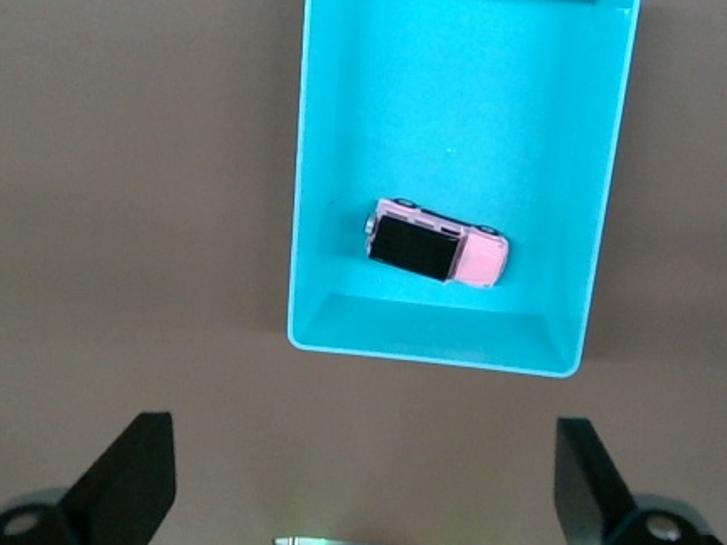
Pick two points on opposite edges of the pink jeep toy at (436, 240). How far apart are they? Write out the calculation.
Actual size ≈ 5.4 cm
Opposite edges: (425, 275), (444, 217)
Size in pixels = √((444 - 425)² + (275 - 217)²) = 61 px
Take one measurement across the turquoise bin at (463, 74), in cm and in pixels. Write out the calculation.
Actual size ≈ 24.1 cm
Opposite edges: (299, 141), (610, 175)
Size in pixels = √((610 - 299)² + (175 - 141)²) = 313 px
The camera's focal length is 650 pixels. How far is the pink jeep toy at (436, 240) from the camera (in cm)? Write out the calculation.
Depth = focal length · actual size / size in pixels = 650 · 5.4 / 61 = 57.5 cm
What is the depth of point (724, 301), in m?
0.608
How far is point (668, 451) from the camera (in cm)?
64.5
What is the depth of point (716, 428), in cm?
63.6
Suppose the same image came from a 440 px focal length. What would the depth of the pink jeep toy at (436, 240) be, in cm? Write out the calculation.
Depth = focal length · actual size / size in pixels = 440 · 5.4 / 61 = 39.0 cm
